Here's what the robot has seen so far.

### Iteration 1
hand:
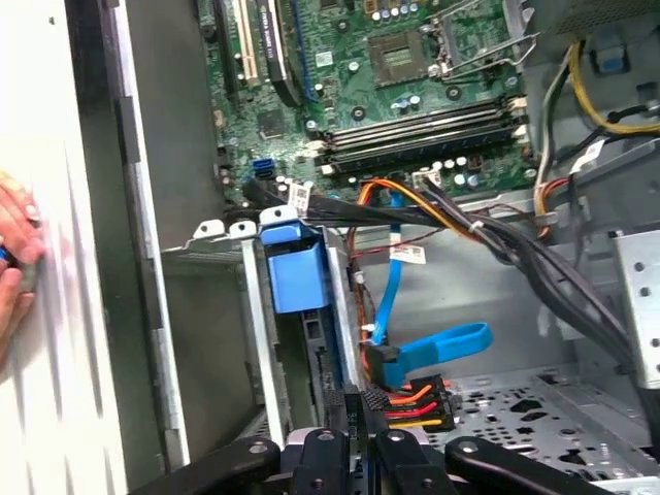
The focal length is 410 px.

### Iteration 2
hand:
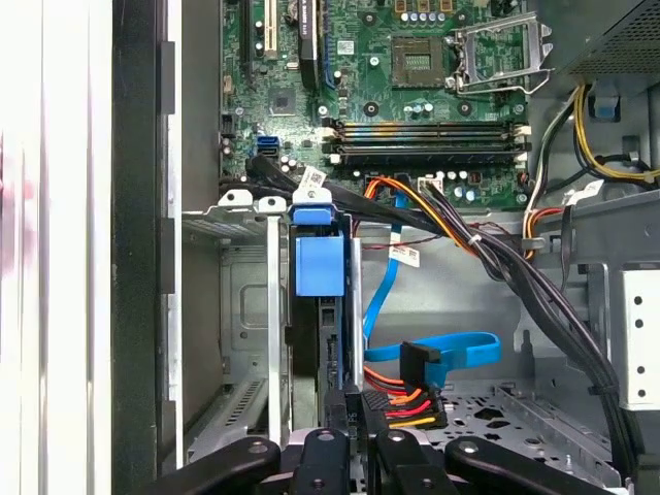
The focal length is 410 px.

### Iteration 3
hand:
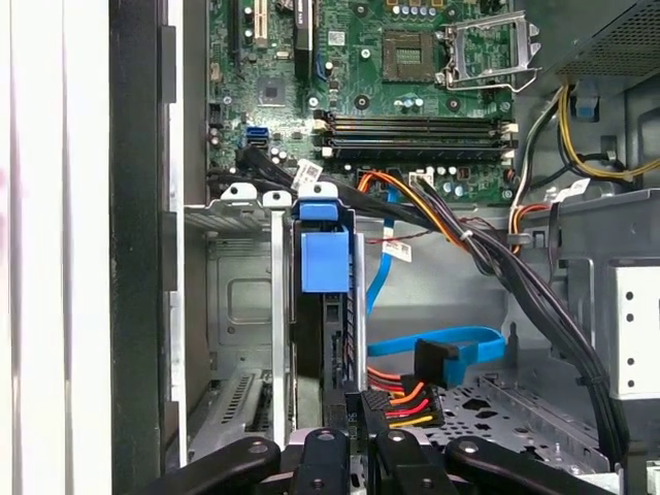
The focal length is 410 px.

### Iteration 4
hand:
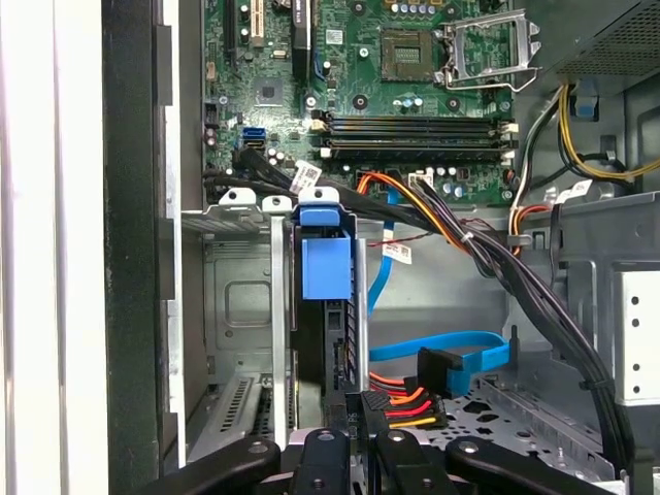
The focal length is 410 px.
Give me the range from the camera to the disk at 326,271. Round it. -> The disk at 326,271 appears at a camera distance of 18 cm.
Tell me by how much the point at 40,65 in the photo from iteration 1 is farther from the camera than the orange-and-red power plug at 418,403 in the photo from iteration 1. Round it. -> The camera's distance to the point at 40,65 in the photo from iteration 1 is greater than its distance to the orange-and-red power plug at 418,403 in the photo from iteration 1 by 22 cm.
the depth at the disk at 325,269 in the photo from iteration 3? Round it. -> The z-distance from the camera to the disk at 325,269 in the photo from iteration 3 is 18 cm.
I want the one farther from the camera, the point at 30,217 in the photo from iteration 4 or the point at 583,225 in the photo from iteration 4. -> Looking at the point at 30,217 in the photo from iteration 4 and the point at 583,225 in the photo from iteration 4, the one further back is the point at 30,217 in the photo from iteration 4.
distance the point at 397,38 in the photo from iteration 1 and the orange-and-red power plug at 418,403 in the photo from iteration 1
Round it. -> The actual distance between the point at 397,38 in the photo from iteration 1 and the orange-and-red power plug at 418,403 in the photo from iteration 1 is close to 28 cm.
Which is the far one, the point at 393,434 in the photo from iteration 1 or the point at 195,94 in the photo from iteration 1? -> Between the point at 393,434 in the photo from iteration 1 and the point at 195,94 in the photo from iteration 1, the greater distance from the camera belongs to the point at 195,94 in the photo from iteration 1.
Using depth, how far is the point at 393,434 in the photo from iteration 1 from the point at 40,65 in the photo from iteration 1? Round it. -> distance from the point at 393,434 in the photo from iteration 1 to the point at 40,65 in the photo from iteration 1 is roughly 47 cm
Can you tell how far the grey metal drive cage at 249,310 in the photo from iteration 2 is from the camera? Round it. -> The camera sees the grey metal drive cage at 249,310 in the photo from iteration 2 at a depth of 34 cm.
